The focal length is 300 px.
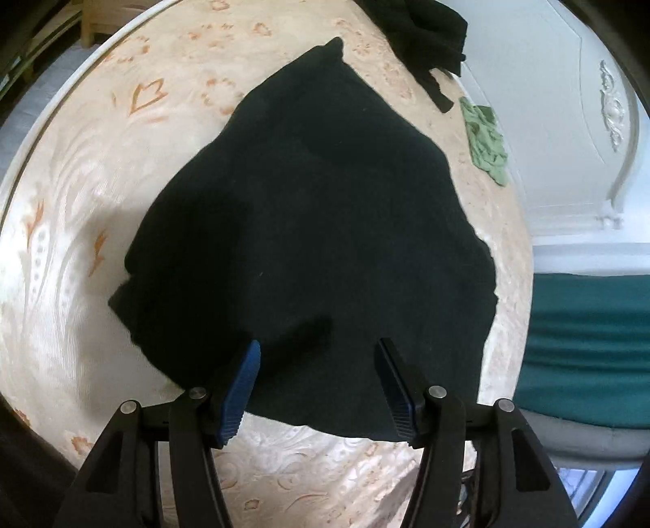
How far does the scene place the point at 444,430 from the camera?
6.2 centimetres

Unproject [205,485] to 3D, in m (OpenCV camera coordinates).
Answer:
(-0.024, 0.041, 0.046)

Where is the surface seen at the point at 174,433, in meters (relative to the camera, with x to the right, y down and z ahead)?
(-0.037, 0.038, 0.060)

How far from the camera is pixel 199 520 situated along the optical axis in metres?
0.038

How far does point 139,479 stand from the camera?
0.150ft

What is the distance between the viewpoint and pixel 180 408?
0.068 metres

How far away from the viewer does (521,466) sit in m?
0.051

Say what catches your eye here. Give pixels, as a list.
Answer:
- dark garment (308, 227)
- small crumpled green cloth (485, 142)
- white carved headboard (576, 134)

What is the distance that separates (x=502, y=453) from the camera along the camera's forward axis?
0.173 ft

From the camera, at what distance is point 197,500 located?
0.042 m

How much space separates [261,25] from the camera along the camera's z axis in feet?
0.582
